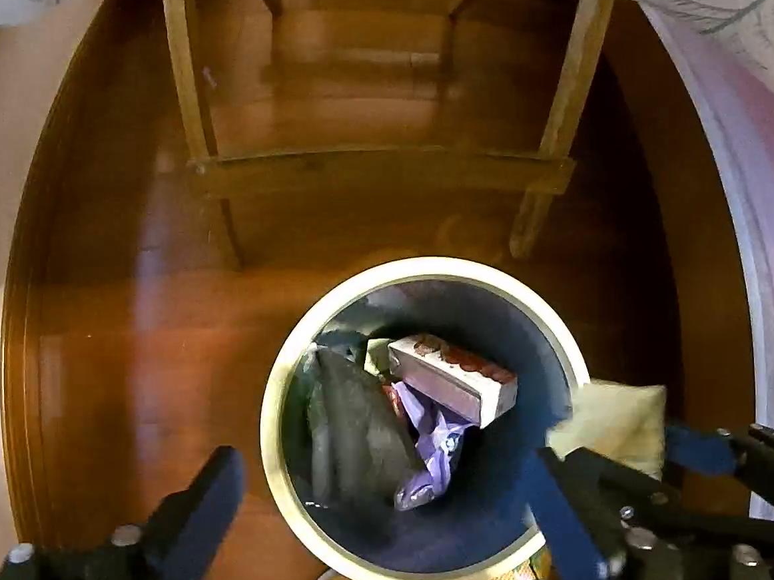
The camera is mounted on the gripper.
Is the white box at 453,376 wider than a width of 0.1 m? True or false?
False
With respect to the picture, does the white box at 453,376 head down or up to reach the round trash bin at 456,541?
Down
